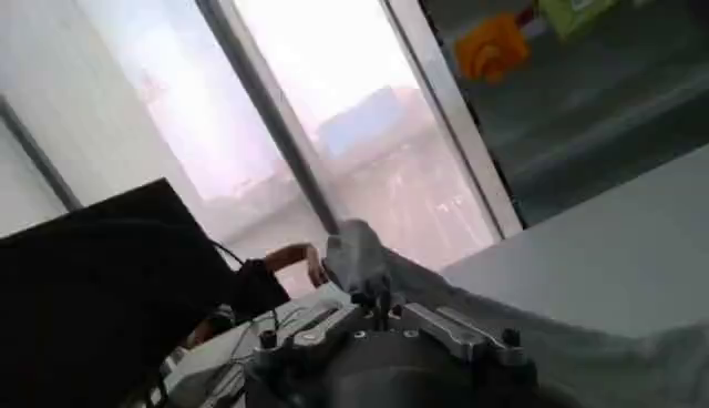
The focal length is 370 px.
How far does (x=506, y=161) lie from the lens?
1235 millimetres

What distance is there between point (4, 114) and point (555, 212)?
267.4 cm

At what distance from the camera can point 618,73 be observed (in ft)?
4.416

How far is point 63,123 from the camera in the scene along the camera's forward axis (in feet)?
6.119

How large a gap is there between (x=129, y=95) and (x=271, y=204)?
0.882 meters

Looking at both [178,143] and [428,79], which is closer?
[428,79]

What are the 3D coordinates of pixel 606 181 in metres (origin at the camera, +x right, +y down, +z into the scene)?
(0.976, -0.106, 1.411)

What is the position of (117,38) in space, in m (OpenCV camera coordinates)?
(-1.136, -0.814, 1.731)

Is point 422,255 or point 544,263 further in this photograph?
point 422,255

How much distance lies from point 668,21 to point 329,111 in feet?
4.298

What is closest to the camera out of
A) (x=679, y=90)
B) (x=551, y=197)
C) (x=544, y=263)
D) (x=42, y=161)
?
(x=544, y=263)

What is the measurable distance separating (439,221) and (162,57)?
1.540m

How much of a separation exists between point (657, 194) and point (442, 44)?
24.40 inches

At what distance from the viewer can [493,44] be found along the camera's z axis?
1.004 metres

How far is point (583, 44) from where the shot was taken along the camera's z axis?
4.360 ft

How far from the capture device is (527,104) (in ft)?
4.578

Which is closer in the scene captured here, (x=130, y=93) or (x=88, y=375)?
(x=88, y=375)

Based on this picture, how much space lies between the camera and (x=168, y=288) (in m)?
0.721

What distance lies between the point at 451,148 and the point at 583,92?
53.6 centimetres

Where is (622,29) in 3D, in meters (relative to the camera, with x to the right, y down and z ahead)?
(0.960, -0.646, 1.307)

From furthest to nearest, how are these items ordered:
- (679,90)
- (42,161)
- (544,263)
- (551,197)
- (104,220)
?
1. (42,161)
2. (551,197)
3. (679,90)
4. (104,220)
5. (544,263)

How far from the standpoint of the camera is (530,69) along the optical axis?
4.471 ft

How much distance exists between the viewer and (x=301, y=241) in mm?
1903
